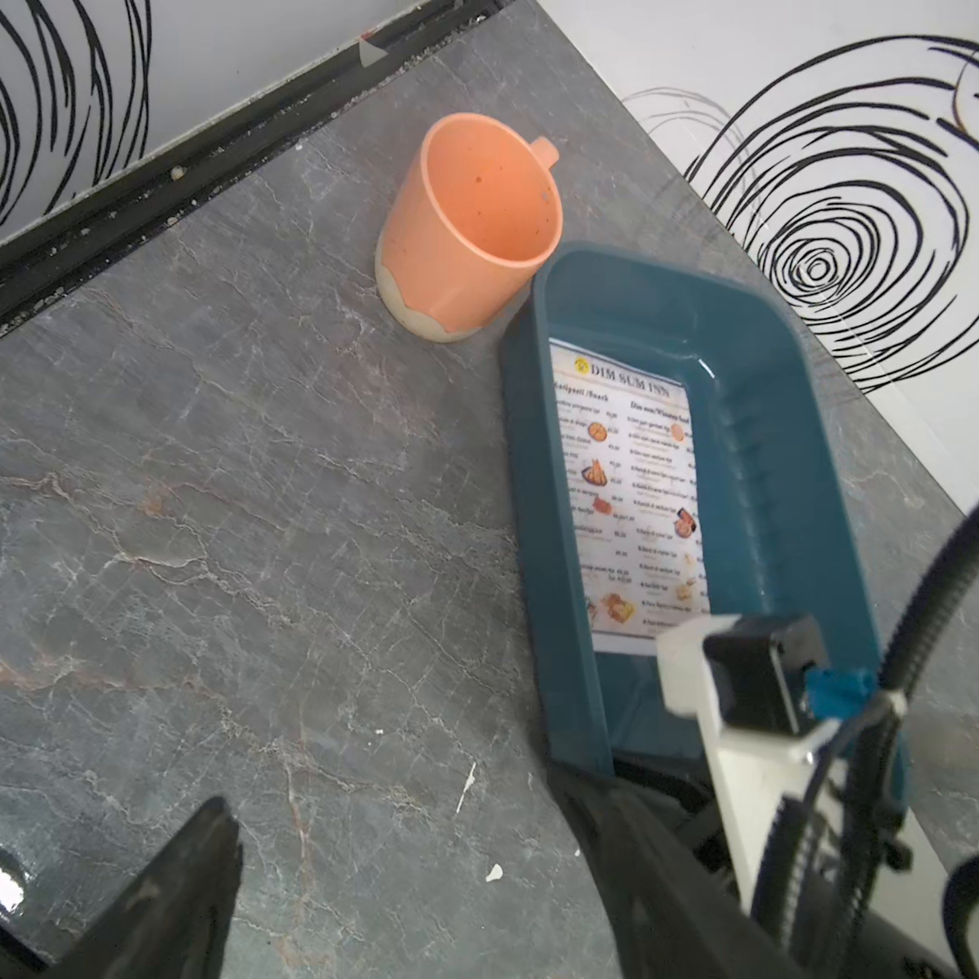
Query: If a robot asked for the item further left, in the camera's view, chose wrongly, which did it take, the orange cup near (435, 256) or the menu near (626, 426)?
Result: the menu
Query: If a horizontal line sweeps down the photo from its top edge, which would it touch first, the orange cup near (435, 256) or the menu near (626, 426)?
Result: the orange cup
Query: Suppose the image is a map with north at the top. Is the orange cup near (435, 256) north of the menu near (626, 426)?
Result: yes
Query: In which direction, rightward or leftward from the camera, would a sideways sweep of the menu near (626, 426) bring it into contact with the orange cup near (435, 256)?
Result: leftward
